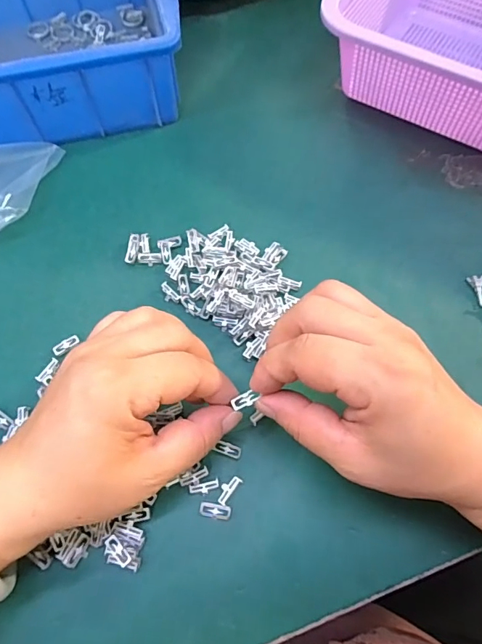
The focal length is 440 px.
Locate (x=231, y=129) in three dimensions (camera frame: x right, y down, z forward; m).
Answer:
(-0.008, -0.158, 0.360)

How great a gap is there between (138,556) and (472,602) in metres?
0.391

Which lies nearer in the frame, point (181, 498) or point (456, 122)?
point (181, 498)

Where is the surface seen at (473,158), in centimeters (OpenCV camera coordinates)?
(18.3, -12.8, 34.3)

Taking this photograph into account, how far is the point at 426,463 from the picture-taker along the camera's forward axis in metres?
0.180

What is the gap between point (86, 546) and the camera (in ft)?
0.751

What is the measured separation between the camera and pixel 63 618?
21.9 cm

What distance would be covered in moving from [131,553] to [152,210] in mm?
226

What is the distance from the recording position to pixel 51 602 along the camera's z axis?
22.1 cm

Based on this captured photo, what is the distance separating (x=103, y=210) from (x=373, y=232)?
19.9cm

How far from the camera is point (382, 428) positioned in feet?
0.580

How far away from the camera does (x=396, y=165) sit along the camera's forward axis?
0.341m

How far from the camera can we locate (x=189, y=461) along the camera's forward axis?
0.202 m

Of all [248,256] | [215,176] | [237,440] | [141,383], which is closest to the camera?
[141,383]

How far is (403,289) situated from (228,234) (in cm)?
12.7

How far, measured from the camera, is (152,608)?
0.721 ft

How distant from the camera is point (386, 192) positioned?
1.080ft

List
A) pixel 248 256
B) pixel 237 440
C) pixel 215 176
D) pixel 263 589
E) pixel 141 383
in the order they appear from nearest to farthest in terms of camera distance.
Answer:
pixel 141 383
pixel 263 589
pixel 237 440
pixel 248 256
pixel 215 176

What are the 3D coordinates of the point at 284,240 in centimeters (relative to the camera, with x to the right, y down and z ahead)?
(3.1, -5.7, 31.0)

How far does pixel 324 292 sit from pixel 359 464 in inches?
3.16

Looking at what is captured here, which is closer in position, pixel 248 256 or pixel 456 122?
pixel 248 256

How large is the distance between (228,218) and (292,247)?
0.052 m

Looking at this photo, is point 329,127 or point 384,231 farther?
point 329,127
